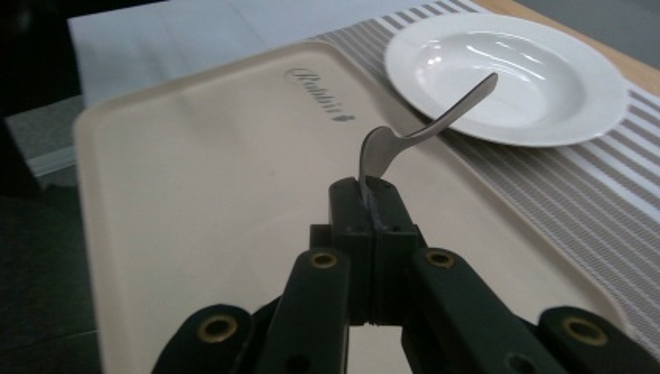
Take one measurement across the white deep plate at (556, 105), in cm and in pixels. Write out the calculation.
Real span ≈ 20.3 cm
Edges: (386, 50), (625, 109)
Span in the image = √((625 − 386)² + (109 − 50)²) = 246 px
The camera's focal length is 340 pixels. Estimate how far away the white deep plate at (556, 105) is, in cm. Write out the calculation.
Distance from the camera = focal length × real span ÷ span in the image = 340 × 20.3 ÷ 246 = 28.1 cm
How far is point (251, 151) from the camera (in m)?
0.290
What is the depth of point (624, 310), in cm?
20.6
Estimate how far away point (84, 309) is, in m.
0.210
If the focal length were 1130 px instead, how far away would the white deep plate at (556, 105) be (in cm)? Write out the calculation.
Distance from the camera = focal length × real span ÷ span in the image = 1130 × 20.3 ÷ 246 = 93.2 cm
